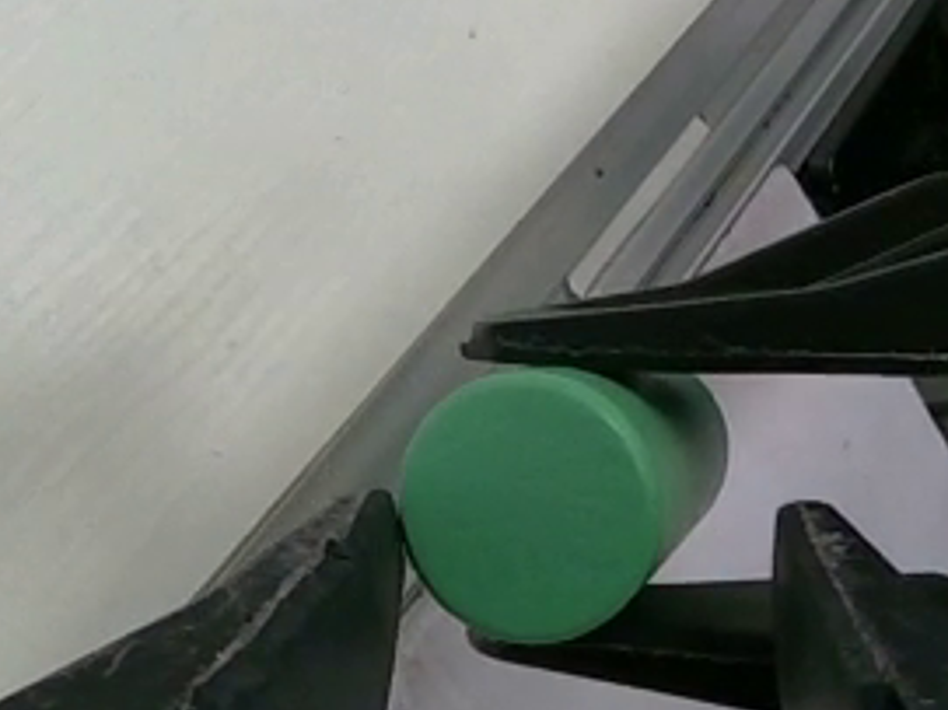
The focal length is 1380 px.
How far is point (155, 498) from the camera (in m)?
0.27
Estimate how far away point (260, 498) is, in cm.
28.4
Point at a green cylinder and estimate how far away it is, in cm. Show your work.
Pixel: (554, 484)
Endpoints: (563, 372), (563, 641)
Size in pixels = 641 − 372 = 269 px
Physical size ≈ 2.9 cm
Depth = focal length × physical size / size in pixels = 1380 × 2.9 / 269 = 14.9 cm
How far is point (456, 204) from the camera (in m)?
0.32
